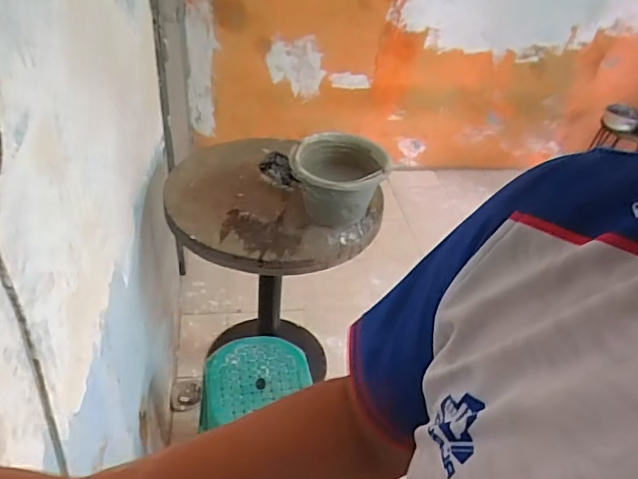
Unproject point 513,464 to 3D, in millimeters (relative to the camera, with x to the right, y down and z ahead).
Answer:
(83, 96, 223)

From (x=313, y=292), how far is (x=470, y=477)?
198.2cm

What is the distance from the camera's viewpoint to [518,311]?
253 mm

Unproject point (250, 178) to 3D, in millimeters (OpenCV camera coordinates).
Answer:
(-200, -177, 1539)

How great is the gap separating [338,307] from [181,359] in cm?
67.3

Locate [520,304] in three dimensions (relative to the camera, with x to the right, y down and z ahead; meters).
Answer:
(0.097, 0.031, 0.253)

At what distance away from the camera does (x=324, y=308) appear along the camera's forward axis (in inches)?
86.86

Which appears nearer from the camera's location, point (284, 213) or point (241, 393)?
point (241, 393)

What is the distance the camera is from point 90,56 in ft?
3.893

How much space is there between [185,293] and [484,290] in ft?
6.787

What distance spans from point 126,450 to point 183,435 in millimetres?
562

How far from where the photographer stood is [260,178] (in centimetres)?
154.5

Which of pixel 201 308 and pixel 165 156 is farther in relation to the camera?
pixel 201 308

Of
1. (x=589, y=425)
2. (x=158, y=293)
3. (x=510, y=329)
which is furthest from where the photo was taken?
(x=158, y=293)

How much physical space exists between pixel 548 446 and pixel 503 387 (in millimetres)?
31

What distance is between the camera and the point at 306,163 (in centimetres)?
137.6

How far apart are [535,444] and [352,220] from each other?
1143mm

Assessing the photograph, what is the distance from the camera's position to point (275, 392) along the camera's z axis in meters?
1.277

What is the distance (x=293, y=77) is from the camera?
281.3cm

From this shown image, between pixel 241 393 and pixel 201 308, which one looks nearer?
pixel 241 393

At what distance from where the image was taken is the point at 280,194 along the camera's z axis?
1.492 meters

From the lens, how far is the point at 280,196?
1480 millimetres

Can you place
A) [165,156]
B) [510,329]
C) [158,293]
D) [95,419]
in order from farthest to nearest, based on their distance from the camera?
[158,293] → [165,156] → [95,419] → [510,329]
